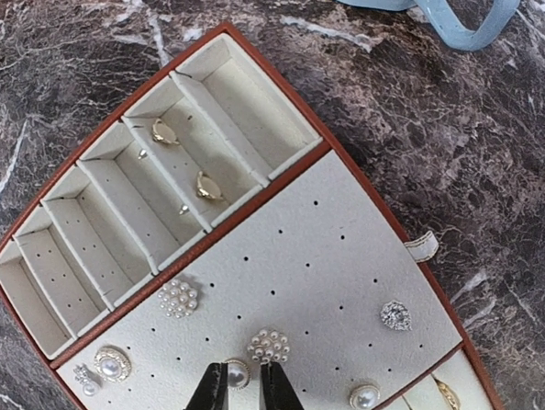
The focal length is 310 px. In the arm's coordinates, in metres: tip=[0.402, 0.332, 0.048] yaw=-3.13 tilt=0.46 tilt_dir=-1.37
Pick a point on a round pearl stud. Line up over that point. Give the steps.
Round pearl stud: at (364, 398)
Going straight down, the gripper lands at: (251, 339)
Offset right in the image ≈ 0.043 m
Offset up in the image ≈ -0.015 m
Image right, in the arm's axes = (cos(yaw), sin(yaw)) = (cos(-3.13), sin(-3.13)) = (-1.000, -0.012)
Image up, in the arm's axes = (-sin(yaw), cos(yaw)) = (0.012, -1.000)
Move = offset right × image right + offset up × image up = 0.043 × (-1.000, -0.012) + (-0.015) × (0.012, -1.000) = (-0.043, 0.014) m
Goal = tip + move = (0.402, 0.332) + (-0.043, 0.014) = (0.359, 0.346) m
Distance to move = √((-0.043)² + 0.014²) = 0.045 m
Already lined up (within 0.02 m)? 0.045 ≥ 0.02, so no
